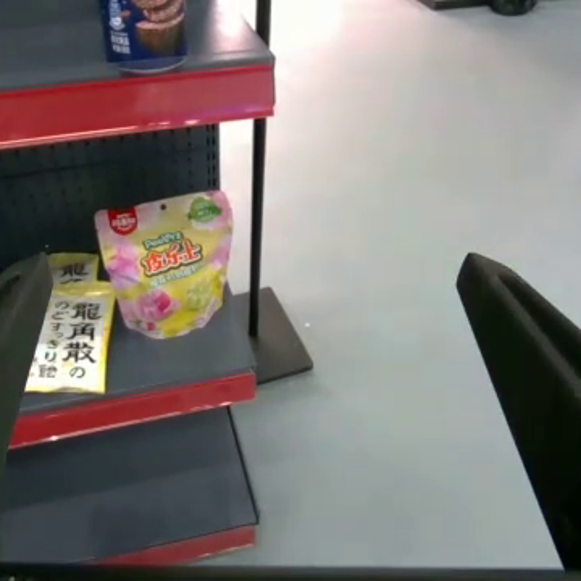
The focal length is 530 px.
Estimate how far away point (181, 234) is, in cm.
67.0
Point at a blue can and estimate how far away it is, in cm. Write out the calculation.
Pixel: (146, 42)
Endpoints: (105, 36), (184, 36)
Span in pixels = 184 - 105 = 79 px
Real span: about 5.8 cm
Depth = focal length * real span / span in pixels = 530 * 5.8 / 79 = 38.9 cm
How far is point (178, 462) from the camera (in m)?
1.079
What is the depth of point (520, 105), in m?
2.330
